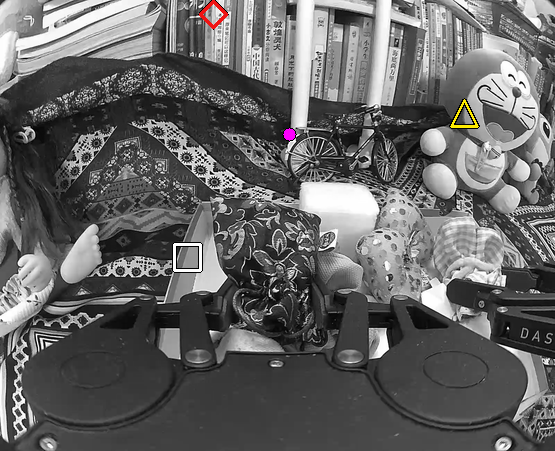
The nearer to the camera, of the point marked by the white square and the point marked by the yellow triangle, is the point marked by the white square.
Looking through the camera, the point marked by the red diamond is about 214 millimetres away.
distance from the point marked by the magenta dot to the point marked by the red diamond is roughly 184 millimetres
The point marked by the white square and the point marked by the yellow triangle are 368 millimetres apart.
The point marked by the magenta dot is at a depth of 327 millimetres.
